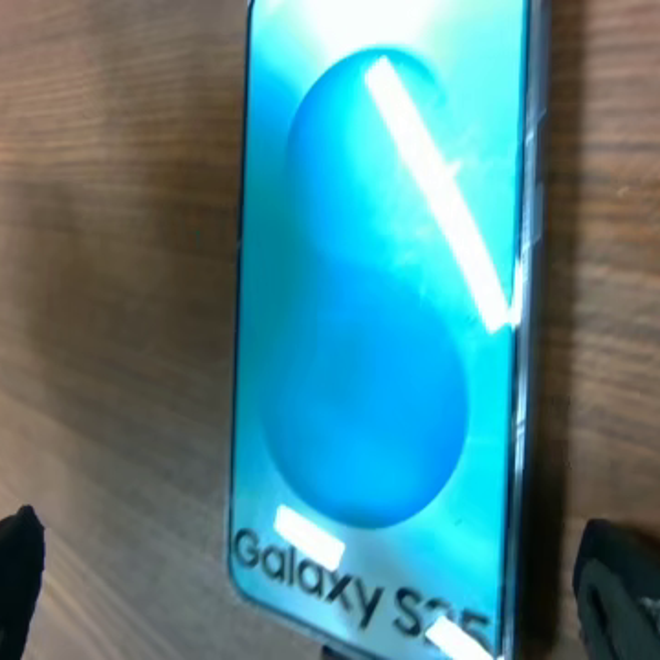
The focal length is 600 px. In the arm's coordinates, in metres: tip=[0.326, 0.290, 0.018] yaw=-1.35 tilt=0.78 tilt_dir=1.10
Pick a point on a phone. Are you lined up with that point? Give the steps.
Phone: at (396, 120)
Going straight down, the gripper lands at: (379, 518)
Gap right in the image ~ 0.004 m
Gap up in the image ~ 0.075 m
Image right, in the arm's axes = (cos(yaw), sin(yaw)) = (cos(-1.35), sin(-1.35)) = (0.219, -0.976)
Image up, in the arm's axes = (-sin(yaw), cos(yaw)) = (0.976, 0.219)
Move = gap right * image right + gap up * image up = 0.004 * (0.219, -0.976) + 0.075 * (0.976, 0.219) = (0.074, 0.013) m
Target = tip + move = (0.326, 0.290) + (0.074, 0.013) = (0.400, 0.303) m
Length of the move = sqrt(0.074**2 + 0.013**2) = 0.075 m
Lined up (within 0.02 m)? 0.075 >= 0.02, so no
